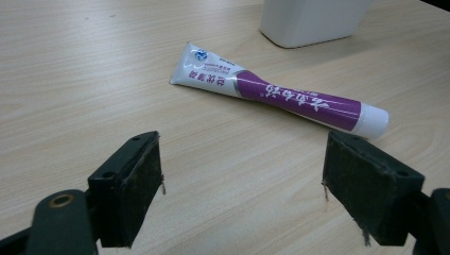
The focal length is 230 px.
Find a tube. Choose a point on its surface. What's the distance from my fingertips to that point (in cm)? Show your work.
Where the fingertips would meet: pixel (244, 142), depth ≈ 11.4 cm
Tube: pixel (276, 96), depth ≈ 19.9 cm
Ahead = object depth - fingertip depth = 19.9 - 11.4 = 8.5 cm
Right of the fingertips ≈ 3.5 cm
Down from the fingertips ≈ -3.5 cm
Straight-line distance = sqrt(ahead^2 + right^2 + down^2) = sqrt(8.5^2 + 3.5^2 + (-3.5)^2) = 9.8 cm
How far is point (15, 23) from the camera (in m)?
0.297
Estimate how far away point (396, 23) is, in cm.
41.7
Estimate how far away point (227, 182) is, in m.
0.163
